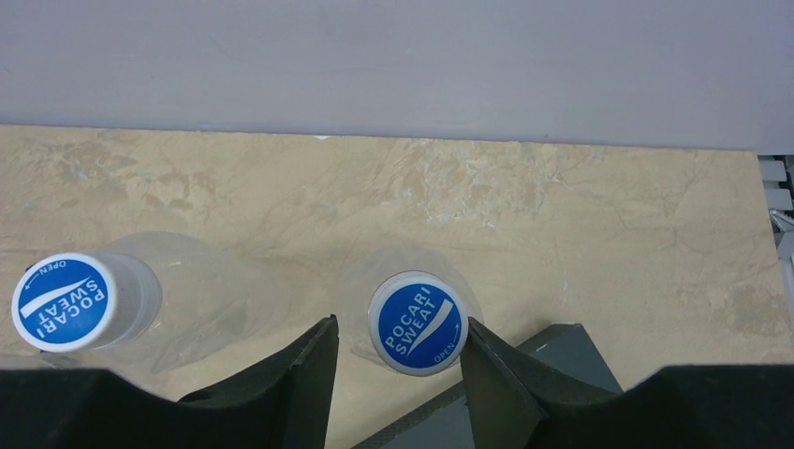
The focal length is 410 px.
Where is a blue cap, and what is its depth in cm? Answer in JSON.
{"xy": [65, 294], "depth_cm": 11.7}
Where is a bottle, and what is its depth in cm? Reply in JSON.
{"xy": [141, 303], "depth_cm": 13.1}
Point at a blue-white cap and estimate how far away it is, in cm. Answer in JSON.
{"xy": [418, 308], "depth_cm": 11.8}
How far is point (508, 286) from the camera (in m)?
0.34
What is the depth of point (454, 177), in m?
0.36
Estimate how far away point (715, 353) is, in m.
0.34
